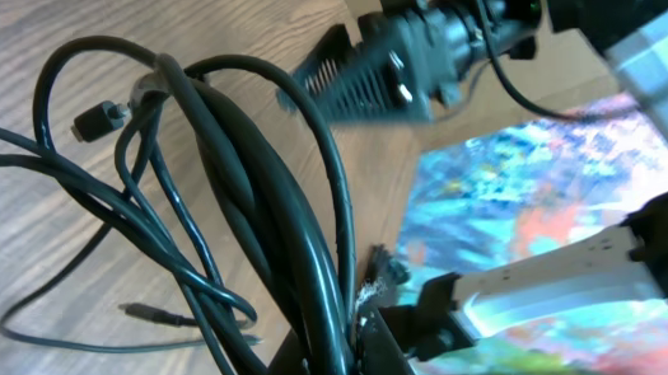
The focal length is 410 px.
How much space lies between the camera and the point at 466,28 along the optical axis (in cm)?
28.9

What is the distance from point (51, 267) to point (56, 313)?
0.033 metres

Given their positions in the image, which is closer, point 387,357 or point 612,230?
point 387,357

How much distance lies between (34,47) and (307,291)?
0.370 metres

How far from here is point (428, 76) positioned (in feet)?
0.863

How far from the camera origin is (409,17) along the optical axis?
9.86 inches

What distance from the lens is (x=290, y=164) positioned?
56.3 centimetres

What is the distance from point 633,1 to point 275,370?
1.064 ft

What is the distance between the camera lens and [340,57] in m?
0.317

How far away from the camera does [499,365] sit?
146.0 centimetres

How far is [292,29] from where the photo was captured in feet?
2.153

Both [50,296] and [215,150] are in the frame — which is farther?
[50,296]

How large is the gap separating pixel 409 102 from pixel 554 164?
839 millimetres

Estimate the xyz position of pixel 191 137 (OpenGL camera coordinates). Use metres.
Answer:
(-0.149, 0.052, -0.437)

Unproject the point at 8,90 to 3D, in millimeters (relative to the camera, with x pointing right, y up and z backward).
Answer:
(-240, 71, -309)

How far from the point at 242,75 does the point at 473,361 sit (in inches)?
54.59

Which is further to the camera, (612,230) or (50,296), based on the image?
(612,230)

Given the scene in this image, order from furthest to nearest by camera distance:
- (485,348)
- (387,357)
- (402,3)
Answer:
1. (485,348)
2. (402,3)
3. (387,357)

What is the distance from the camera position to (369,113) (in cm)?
26.6

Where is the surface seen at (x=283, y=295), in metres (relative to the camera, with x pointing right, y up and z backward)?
(-0.010, -0.021, -0.080)

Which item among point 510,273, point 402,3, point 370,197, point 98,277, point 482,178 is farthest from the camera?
point 482,178

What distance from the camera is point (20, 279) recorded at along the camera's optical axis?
288 millimetres

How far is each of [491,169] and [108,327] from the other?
0.905 meters
